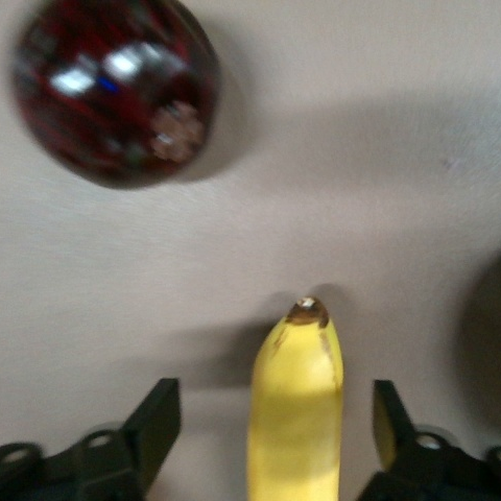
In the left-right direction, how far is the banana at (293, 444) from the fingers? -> right by 0.3 inches
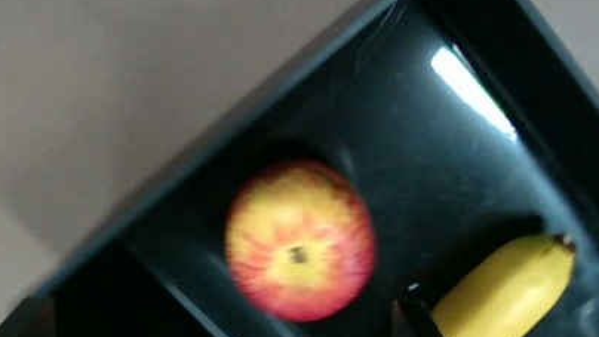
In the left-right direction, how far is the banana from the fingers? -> right by 5.4 inches
